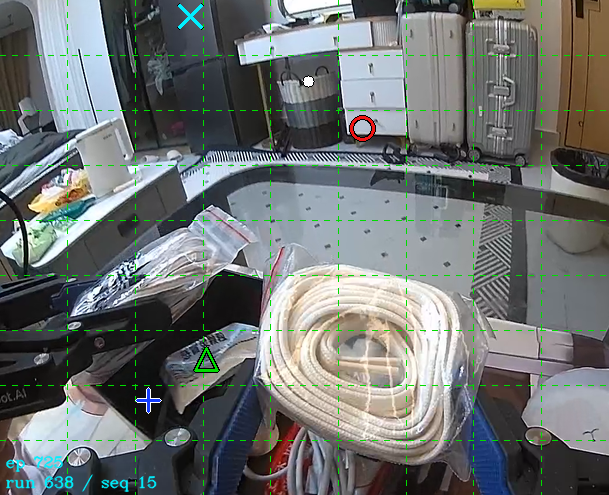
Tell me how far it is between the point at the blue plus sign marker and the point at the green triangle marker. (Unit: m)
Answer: Around 0.05m.
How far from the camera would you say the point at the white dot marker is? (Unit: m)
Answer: Somewhere near 1.89m.
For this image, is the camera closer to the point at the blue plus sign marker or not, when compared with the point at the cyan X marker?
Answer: Yep
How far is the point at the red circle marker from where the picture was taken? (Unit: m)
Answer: 1.89m or so.
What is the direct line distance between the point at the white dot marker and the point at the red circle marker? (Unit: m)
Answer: Around 0.41m.
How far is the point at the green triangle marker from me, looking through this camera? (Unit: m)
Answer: Its depth is about 0.21m.
